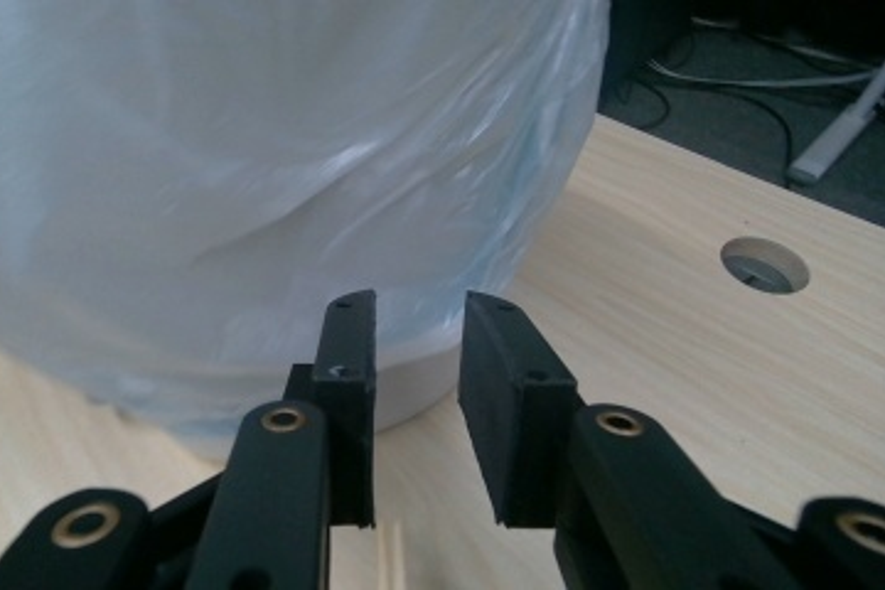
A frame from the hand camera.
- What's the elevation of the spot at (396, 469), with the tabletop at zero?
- ~0.0 cm
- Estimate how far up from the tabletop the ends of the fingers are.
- ~16.6 cm
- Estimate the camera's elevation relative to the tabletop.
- ~25.6 cm
